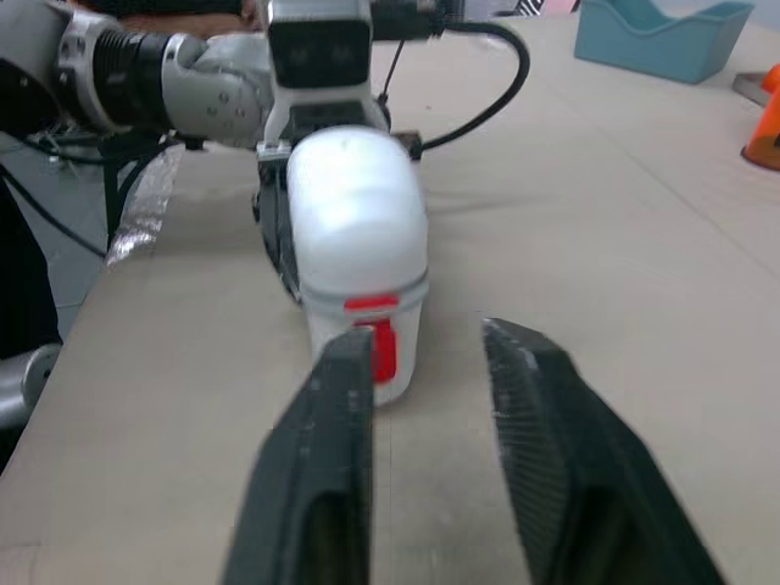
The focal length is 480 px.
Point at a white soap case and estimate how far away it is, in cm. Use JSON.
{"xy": [357, 243], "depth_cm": 14.3}
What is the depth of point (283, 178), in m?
0.22
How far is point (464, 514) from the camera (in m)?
0.17
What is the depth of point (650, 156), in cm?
38.7
